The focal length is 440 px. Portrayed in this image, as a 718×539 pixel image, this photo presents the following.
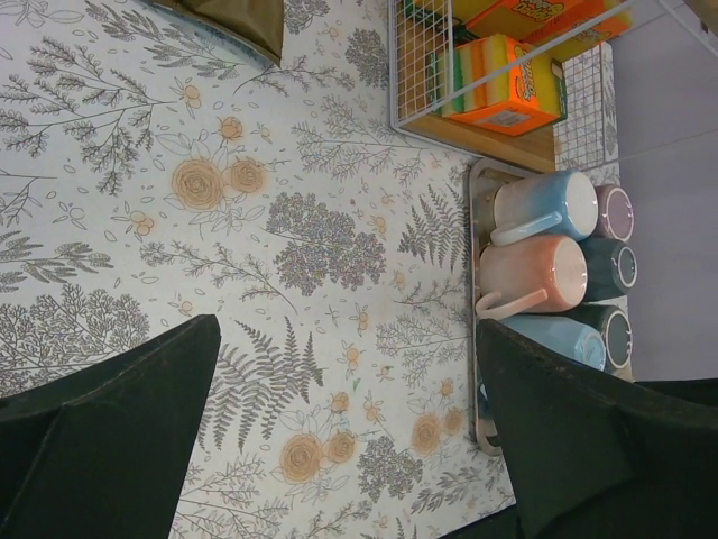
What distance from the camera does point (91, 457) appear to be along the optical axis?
7.8cm

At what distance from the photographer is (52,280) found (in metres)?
0.276

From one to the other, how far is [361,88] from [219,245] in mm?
218

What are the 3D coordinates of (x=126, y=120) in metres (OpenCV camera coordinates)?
(-0.158, -0.108, 0.307)

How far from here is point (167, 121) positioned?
0.324 metres

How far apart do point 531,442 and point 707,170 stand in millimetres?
810

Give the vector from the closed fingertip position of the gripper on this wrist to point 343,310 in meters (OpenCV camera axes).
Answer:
(-0.004, 0.016, 0.255)

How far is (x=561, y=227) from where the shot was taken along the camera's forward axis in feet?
1.578

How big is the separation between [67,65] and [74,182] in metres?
0.078

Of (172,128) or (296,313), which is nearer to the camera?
(172,128)

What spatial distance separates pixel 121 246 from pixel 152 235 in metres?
0.022

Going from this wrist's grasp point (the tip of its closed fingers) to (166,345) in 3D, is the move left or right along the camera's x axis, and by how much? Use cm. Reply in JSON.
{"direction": "left", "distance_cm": 4.6}

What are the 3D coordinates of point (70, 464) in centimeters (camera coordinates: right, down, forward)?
(-4.7, 3.2, 7.3)

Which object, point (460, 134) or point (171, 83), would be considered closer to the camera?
point (171, 83)

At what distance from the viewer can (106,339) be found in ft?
0.954

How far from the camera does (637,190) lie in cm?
76.8

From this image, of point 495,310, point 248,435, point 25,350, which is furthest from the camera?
point 495,310

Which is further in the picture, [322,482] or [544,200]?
[544,200]

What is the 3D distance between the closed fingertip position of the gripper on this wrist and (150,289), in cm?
21.2

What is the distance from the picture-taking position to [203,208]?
0.335 metres

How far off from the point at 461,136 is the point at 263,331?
31.7cm

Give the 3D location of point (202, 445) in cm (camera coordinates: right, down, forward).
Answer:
(-10.9, 12.6, 32.2)

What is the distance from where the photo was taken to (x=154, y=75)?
32.1 cm

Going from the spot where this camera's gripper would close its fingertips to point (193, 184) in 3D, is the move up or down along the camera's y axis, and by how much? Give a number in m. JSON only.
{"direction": "up", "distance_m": 0.085}

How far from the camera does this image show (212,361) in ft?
0.480

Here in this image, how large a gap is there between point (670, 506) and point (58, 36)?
1.242 ft

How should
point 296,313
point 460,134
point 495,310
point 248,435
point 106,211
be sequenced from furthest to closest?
point 460,134, point 495,310, point 296,313, point 248,435, point 106,211
